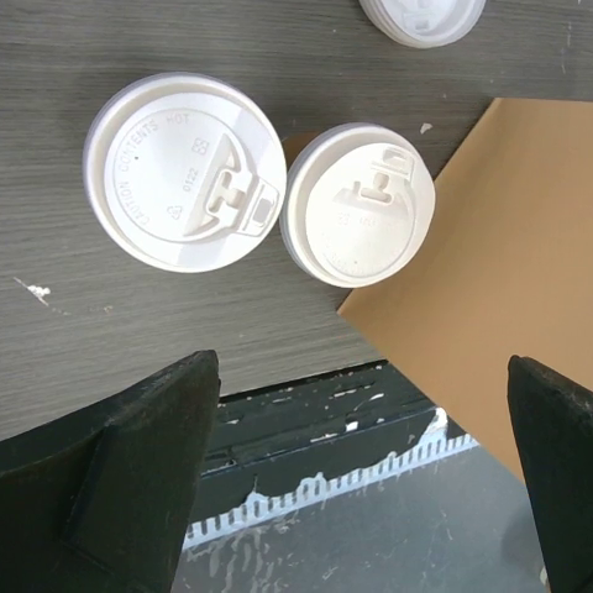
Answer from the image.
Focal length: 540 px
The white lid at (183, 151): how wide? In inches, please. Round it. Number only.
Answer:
3
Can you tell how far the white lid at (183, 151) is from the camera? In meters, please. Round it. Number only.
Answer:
0.23
